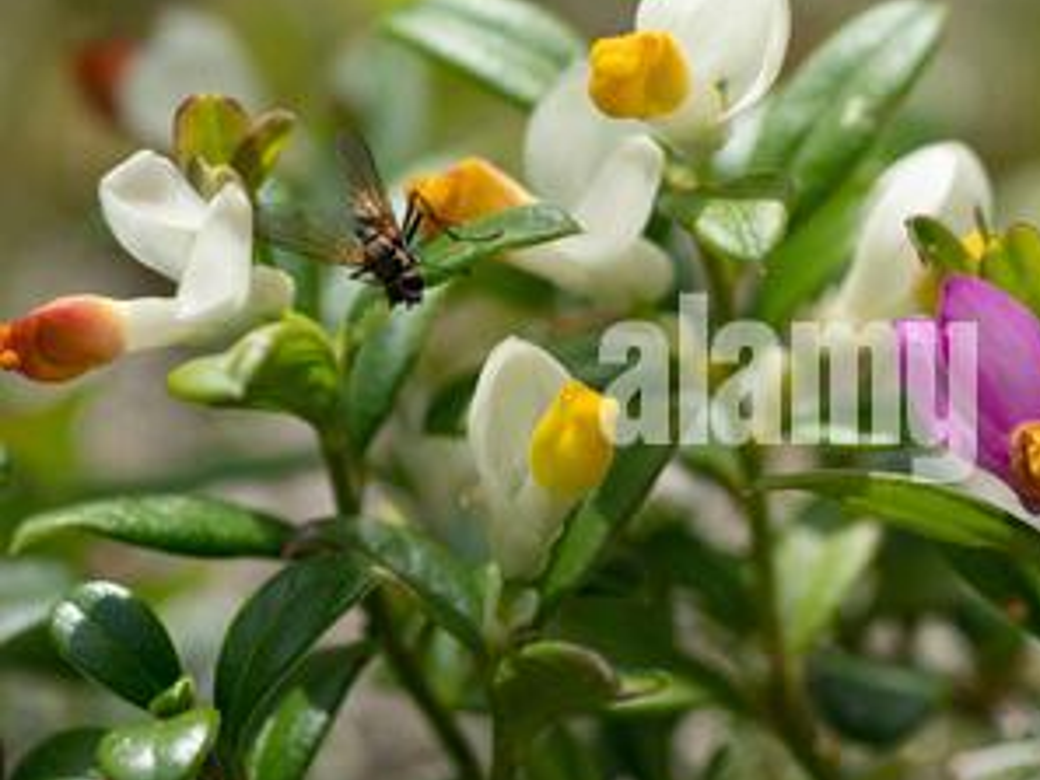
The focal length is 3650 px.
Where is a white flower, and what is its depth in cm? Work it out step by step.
Pixel: (534, 449)
Edge pixels: (527, 578), (537, 348)
Size in the image = sqrt((537 - 527)^2 + (578 - 348)^2) = 230 px
True size: about 1.1 cm
Depth = focal length * true size / size in the image = 3650 * 1.1 / 230 = 17.5 cm
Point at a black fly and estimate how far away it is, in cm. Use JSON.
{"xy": [365, 229], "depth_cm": 18.1}
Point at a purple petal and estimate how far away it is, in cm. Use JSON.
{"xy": [1003, 365], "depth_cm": 17.2}
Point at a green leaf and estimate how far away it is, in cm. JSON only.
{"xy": [919, 508], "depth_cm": 17.6}
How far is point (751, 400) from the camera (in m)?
0.19
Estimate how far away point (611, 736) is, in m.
0.21
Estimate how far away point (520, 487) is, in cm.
17.8
